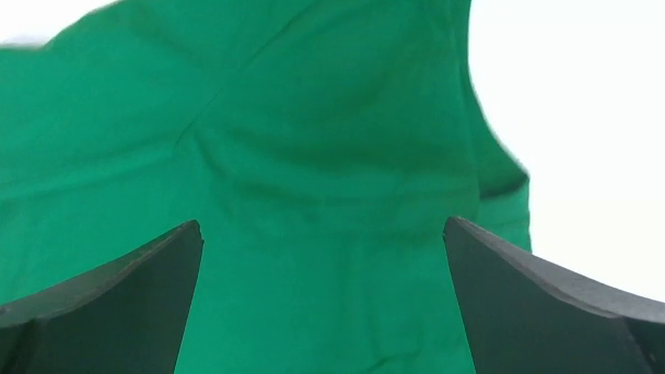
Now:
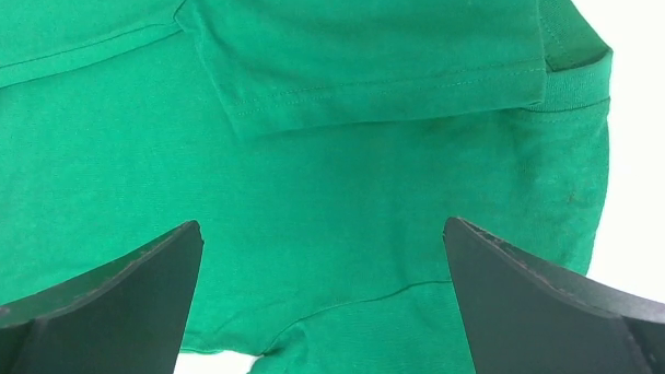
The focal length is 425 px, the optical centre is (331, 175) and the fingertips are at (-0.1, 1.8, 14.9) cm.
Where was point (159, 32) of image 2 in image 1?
[161, 156]
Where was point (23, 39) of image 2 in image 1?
[31, 160]
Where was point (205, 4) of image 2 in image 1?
[202, 135]
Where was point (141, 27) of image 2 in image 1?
[145, 152]
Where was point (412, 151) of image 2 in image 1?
[380, 253]
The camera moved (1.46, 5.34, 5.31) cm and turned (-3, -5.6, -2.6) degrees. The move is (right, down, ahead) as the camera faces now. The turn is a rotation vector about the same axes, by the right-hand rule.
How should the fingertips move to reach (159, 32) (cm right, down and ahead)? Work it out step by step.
In image 1: (161, 156)
Lens distortion: small
With the camera's turn undone = (161, 156) rotated by (3, 5.6, 2.6) degrees = (208, 128)
Parallax in y = 128 − 32 = 96 px
Pixels from centre = 128 − 175 = -47 px
Depth = (focal length × move down − pixels from centre × move ahead) ÷ parallax = (425 × 5.34 − (-47) × 5.31) ÷ 96 = (2269.5 − (-249.57)) ÷ 96 = 2519.07 ÷ 96 = 26.2 cm
Right of the camera ≈ -10.8 cm
Down from the camera ≈ -8.9 cm
Offset = (right, down, depth) − fingertips = (-10.8, -8.9, 26.2) − (-0.1, 1.8, 14.9) = (-10.7, -10.7, 11.3) cm
Between the fingers? no
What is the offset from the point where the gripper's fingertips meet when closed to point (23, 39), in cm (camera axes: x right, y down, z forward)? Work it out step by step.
In image 1: (31, 160)
Lens distortion: small
With the camera's turn undone = (31, 160) rotated by (3, 5.6, 2.6) degrees = (90, 127)
Parallax in y = 127 − 39 = 88 px
Pixels from centre = 127 − 175 = -48 px
Depth = (focal length × move down − pixels from centre × move ahead) ÷ parallax = (425 × 5.34 − (-48) × 5.31) ÷ 88 = (2269.5 − (-254.88)) ÷ 88 = 2524.38 ÷ 88 = 28.7 cm
Right of the camera ≈ -21.4 cm
Down from the camera ≈ -9.3 cm
Offset = (right, down, depth) − fingertips = (-21.4, -9.3, 28.7) − (-0.1, 1.8, 14.9) = (-21.3, -11.1, 13.8) cm
Between the fingers? no
